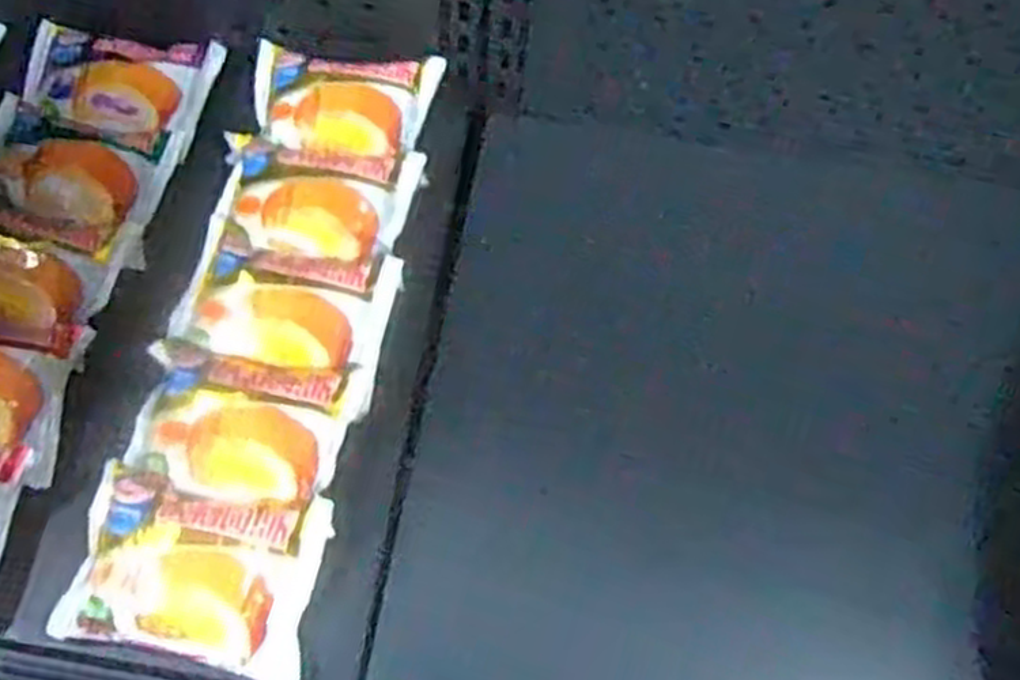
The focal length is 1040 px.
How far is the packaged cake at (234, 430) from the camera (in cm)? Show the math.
Edges: (137, 419), (334, 475)
Real size ≈ 9.4 cm
Size in pixels = √((334 − 137)² + (475 − 419)²) = 205 px
Depth = focal length × real size ÷ size in pixels = 1040 × 9.4 ÷ 205 = 47.7 cm
